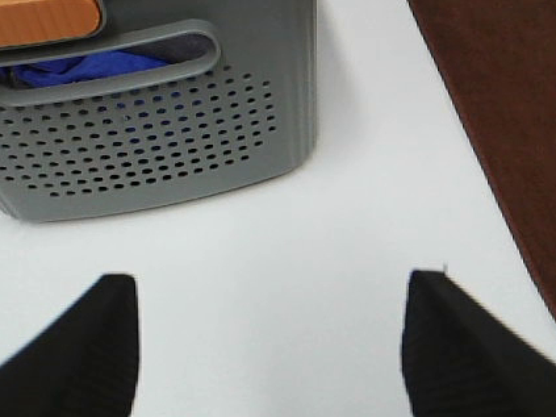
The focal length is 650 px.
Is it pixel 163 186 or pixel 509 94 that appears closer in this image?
pixel 163 186

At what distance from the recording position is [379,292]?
0.394 metres

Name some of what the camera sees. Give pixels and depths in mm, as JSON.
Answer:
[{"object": "grey basket", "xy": [141, 137], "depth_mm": 374}, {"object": "blue cloth", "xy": [67, 70], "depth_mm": 350}]

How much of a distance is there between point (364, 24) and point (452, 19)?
0.235 ft

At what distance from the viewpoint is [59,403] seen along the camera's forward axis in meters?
0.081

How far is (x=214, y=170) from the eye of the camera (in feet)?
1.363

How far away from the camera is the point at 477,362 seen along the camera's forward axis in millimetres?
89

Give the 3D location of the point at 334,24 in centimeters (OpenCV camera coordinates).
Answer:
(4.8, -15.5, 53.7)

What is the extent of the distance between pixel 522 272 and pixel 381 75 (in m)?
0.186

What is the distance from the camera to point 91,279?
41.8 cm

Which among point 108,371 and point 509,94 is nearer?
point 108,371

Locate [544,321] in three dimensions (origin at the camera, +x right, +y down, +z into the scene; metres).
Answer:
(0.150, 0.063, 0.377)

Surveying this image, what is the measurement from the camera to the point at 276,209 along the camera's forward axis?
0.435 meters

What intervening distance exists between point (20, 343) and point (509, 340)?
361 mm

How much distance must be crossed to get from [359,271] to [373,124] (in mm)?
121

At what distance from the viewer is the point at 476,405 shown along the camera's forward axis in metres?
0.090

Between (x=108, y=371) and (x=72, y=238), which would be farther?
(x=72, y=238)

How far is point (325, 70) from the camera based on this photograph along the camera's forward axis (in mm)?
506
